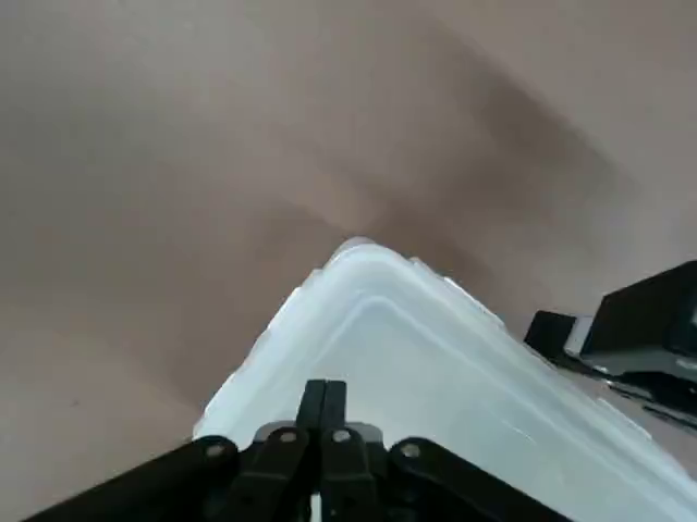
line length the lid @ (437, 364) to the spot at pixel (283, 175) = 0.17m
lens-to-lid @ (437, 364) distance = 0.16m
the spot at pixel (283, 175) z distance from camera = 0.28m
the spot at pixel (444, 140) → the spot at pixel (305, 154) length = 0.09m
